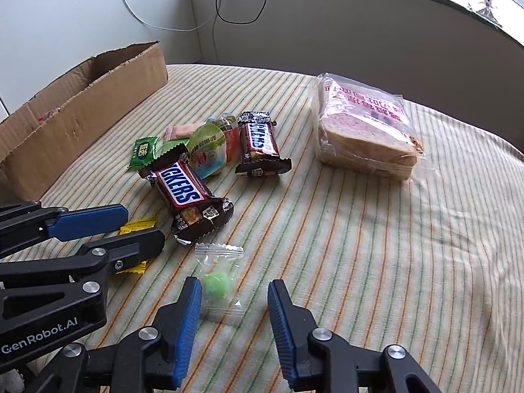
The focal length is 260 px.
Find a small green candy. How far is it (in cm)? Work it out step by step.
Pixel: (217, 283)
Edges: (216, 271), (216, 298)
Size in pixels = 298 - 271 = 27 px
Actual size ≈ 1.5 cm
Distance from the camera = focal length · actual size / size in pixels = 260 · 1.5 / 27 = 14.4 cm
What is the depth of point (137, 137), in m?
0.240
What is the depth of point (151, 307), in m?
0.133
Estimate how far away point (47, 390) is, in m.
0.046
